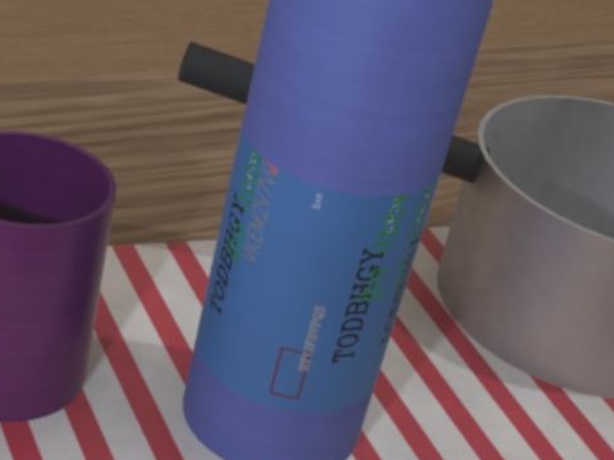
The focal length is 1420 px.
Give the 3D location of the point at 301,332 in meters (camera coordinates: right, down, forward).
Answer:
(-0.002, 0.044, 0.613)

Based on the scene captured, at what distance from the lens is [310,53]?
553 mm

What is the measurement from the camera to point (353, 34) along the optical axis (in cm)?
54.2

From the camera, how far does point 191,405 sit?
668mm

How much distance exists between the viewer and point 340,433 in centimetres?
65.7

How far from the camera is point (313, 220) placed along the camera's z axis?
0.584m

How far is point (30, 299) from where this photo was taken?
613mm

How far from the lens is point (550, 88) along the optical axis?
110.5 cm

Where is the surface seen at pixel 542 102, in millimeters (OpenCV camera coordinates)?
(139, -75, 847)

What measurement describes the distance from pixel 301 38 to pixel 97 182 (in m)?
0.145

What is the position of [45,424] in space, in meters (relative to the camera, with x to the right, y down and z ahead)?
(-0.121, 0.090, 0.652)

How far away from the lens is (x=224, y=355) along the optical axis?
25.07 inches

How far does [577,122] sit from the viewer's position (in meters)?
0.863
